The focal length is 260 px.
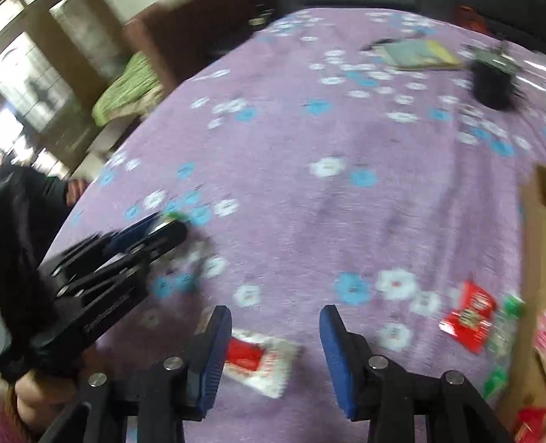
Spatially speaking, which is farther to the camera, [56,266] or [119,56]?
[119,56]

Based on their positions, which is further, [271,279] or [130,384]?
[271,279]

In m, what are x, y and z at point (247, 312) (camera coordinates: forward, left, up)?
(0.181, 0.019, -0.065)

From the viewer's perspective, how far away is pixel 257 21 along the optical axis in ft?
3.780

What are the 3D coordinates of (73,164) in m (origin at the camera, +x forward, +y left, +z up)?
(2.355, 2.305, 0.713)

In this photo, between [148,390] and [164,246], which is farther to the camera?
[164,246]

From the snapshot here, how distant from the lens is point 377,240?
7.02 inches

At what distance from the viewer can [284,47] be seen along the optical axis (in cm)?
38.2

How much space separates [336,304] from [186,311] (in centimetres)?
11.8

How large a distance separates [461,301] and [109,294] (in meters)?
0.219

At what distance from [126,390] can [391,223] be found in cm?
18.8

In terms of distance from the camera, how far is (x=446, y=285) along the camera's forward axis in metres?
0.145

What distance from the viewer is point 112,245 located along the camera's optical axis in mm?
192

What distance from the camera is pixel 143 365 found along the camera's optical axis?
180 mm

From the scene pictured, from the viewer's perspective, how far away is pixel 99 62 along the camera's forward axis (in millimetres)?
2117

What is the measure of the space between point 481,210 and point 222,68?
0.431 metres

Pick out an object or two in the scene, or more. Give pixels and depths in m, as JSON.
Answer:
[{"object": "red packet", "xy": [468, 319], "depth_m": 0.125}, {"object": "red-and-white packet", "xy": [259, 360], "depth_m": 0.160}]

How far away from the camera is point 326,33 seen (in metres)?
0.385
